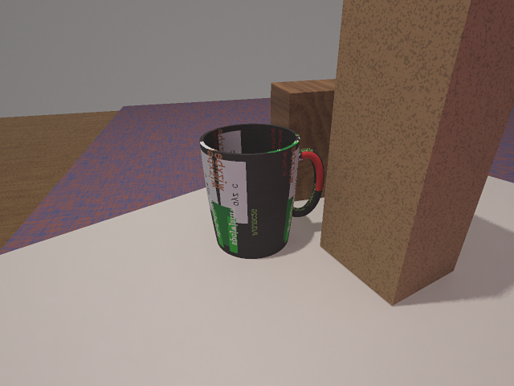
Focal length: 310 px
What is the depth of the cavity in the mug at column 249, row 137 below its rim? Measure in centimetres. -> About 10.4 centimetres
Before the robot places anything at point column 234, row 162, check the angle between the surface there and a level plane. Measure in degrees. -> About 89°
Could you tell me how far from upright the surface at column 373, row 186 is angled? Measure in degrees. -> About 0°
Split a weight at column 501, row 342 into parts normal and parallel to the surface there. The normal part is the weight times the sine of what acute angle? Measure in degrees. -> About 90°
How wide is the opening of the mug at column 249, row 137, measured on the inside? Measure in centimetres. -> About 8.3 centimetres
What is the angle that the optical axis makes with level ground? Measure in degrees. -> About 28°
